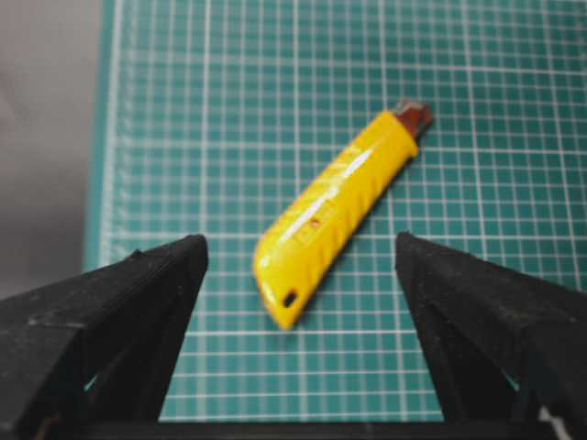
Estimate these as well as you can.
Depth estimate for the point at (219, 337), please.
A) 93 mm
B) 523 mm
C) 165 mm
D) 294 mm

D

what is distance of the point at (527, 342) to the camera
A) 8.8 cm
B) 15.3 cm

A

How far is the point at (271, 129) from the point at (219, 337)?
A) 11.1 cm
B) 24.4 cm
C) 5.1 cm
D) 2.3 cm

A

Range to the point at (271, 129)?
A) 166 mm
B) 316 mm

B

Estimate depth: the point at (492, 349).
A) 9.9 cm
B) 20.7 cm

A

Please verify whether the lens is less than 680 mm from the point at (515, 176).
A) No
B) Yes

B

